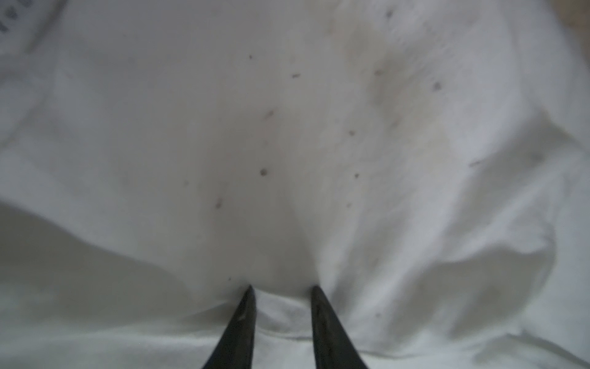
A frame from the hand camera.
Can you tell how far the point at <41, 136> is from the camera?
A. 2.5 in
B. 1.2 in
A
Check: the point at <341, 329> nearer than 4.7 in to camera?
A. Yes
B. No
A
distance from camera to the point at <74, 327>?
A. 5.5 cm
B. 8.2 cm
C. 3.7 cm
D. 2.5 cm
B
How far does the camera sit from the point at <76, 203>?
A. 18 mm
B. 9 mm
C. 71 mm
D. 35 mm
C
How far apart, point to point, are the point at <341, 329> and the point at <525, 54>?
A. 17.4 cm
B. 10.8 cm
B
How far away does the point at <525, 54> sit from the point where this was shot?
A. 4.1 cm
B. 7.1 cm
B
